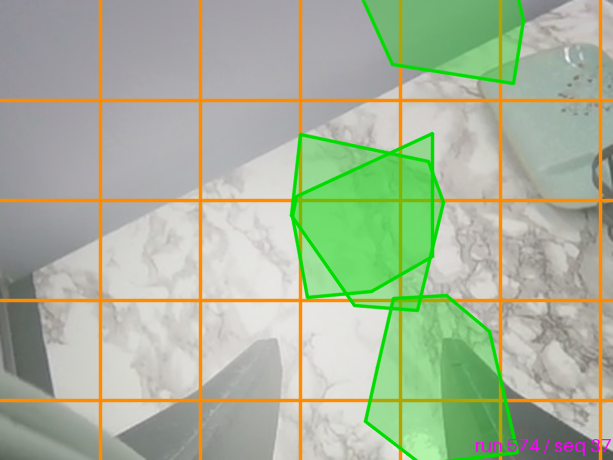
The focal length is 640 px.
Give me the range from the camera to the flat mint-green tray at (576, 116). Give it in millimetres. 599 millimeters
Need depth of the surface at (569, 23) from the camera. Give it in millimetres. 714 millimeters
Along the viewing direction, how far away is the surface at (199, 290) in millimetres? 606 millimeters
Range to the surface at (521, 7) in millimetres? 771 millimeters
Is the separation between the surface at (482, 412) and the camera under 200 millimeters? yes
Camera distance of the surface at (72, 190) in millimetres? 699 millimeters
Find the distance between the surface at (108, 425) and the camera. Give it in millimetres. 535 millimeters
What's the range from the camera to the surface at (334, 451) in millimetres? 458 millimeters
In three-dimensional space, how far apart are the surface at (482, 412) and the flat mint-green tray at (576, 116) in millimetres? 573 millimeters
